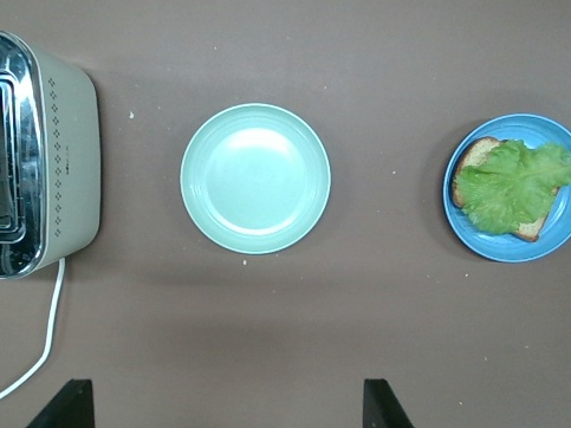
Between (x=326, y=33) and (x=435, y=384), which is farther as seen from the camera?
(x=435, y=384)

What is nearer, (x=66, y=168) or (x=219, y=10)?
(x=66, y=168)

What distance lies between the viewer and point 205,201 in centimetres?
61.9

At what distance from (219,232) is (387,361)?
0.31 metres

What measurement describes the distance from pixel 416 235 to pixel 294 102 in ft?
0.82

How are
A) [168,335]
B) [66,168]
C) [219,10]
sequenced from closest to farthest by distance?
[66,168] < [219,10] < [168,335]

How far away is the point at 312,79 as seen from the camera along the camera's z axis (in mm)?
617

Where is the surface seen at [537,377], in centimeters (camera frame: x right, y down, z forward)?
(36.5, 23.9, 68.2)

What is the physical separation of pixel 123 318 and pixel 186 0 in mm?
446

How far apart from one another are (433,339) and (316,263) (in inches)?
8.03

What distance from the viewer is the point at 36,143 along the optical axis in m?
0.43

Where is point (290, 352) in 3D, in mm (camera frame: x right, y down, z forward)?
(6, 200, 660)

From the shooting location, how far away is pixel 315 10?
1.991ft

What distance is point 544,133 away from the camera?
631 millimetres

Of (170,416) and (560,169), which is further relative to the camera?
(170,416)

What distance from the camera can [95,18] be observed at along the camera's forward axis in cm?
59.3

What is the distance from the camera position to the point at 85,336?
642 mm

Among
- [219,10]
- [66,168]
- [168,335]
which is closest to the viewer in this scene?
[66,168]

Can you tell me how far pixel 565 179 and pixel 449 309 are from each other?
0.23 meters

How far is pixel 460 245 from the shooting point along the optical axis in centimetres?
65.4

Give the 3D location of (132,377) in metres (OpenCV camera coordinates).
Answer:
(-0.223, 0.239, 0.653)

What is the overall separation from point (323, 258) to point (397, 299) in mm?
122

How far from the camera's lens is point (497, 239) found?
64.4cm
